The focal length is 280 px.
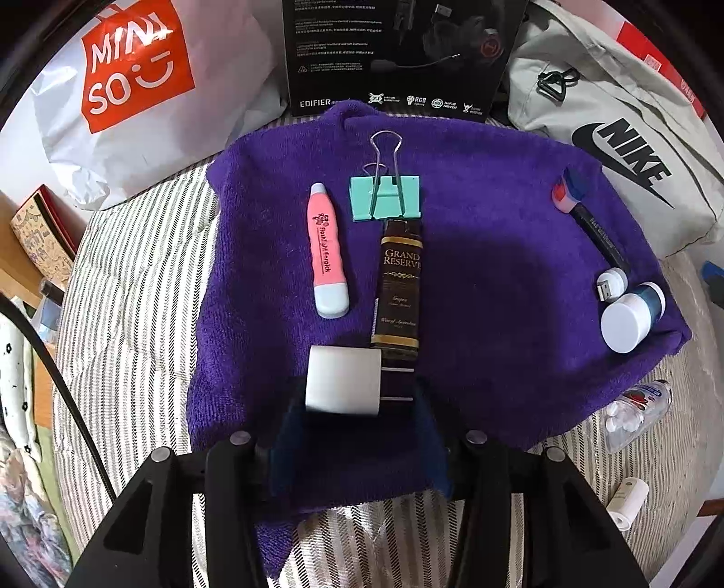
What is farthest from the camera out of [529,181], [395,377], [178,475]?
[529,181]

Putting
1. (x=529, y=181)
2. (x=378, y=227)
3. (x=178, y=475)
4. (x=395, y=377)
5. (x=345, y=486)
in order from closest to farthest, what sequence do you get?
(x=178, y=475)
(x=345, y=486)
(x=395, y=377)
(x=378, y=227)
(x=529, y=181)

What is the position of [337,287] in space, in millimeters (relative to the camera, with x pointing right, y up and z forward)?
(-10, 13, 132)

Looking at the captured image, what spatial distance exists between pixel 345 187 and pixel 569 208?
7.31 inches

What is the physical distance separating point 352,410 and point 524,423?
95 mm

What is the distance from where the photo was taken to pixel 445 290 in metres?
0.15

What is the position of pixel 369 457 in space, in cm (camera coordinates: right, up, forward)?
(0.5, -6.3, 11.0)

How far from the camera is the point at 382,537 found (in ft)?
0.34

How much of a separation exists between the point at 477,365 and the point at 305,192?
14.4cm

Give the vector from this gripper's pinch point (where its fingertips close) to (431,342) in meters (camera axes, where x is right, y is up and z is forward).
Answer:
(0.037, 0.021, 0.006)

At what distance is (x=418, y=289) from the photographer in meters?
0.14

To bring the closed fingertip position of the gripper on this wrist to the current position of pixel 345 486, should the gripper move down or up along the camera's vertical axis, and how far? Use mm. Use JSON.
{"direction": "down", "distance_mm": 34}

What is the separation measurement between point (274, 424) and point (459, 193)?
0.18 metres

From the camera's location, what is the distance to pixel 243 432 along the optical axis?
7.9cm

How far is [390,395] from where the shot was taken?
0.367 feet

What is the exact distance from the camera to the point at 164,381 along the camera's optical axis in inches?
5.04

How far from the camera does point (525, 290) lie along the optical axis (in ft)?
0.49

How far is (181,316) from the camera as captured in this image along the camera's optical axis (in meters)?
0.14

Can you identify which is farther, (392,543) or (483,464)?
(392,543)

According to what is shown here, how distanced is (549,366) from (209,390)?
17.3 centimetres

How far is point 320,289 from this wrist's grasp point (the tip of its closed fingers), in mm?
50

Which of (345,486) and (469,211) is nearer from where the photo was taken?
(345,486)

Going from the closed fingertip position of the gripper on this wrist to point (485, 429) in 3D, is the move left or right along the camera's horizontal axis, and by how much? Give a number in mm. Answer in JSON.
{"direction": "right", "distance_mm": 64}

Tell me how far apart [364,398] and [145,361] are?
0.443 ft

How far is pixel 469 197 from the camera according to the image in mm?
174

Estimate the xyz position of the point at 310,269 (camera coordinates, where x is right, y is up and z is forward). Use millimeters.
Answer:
(-26, 24, 146)

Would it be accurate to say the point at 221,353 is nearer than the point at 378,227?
Yes
